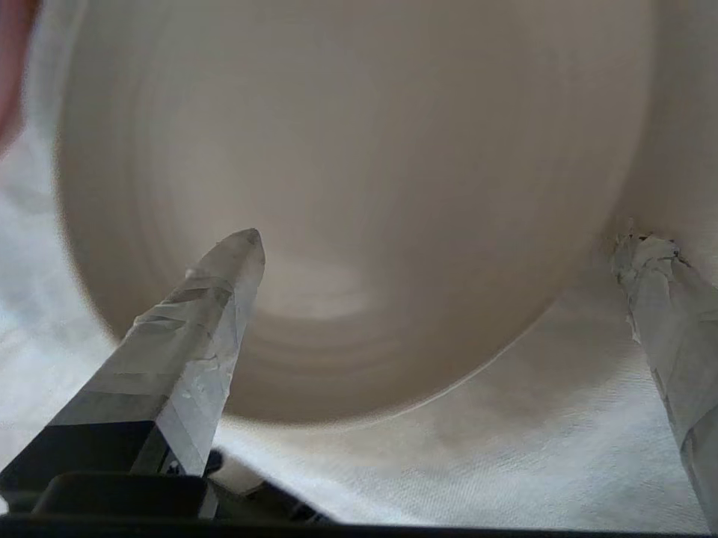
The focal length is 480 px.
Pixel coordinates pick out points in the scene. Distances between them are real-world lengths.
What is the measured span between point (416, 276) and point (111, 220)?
121 mm

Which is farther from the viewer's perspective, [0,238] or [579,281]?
[0,238]

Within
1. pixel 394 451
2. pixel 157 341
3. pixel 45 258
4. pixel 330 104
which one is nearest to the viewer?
pixel 157 341

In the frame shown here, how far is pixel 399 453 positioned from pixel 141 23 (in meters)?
0.189

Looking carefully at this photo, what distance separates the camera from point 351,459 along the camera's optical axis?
14.7 cm

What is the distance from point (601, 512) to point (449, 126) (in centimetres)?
11.4

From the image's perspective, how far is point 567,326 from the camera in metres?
0.121

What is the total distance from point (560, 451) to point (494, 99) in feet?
0.327

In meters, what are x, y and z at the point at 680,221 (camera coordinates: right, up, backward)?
(0.078, 0.011, -0.109)

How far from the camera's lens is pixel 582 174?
0.122 meters

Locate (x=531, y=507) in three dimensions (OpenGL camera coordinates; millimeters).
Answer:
(47, -65, -126)

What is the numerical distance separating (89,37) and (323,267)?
140mm

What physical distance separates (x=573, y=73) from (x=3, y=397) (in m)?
1.209

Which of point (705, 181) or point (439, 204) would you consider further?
point (439, 204)

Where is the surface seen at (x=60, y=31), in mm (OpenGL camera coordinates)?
(-128, 103, -219)

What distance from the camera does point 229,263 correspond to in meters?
0.113

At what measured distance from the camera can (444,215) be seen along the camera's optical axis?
14.1cm

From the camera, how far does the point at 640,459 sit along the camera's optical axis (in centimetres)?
11.3

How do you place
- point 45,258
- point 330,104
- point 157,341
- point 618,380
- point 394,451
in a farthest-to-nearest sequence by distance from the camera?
1. point 45,258
2. point 330,104
3. point 394,451
4. point 618,380
5. point 157,341

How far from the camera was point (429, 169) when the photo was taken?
144 mm

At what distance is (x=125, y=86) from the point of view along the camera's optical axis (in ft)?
0.649

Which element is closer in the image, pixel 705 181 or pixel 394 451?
pixel 705 181

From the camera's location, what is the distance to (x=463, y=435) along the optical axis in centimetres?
13.2
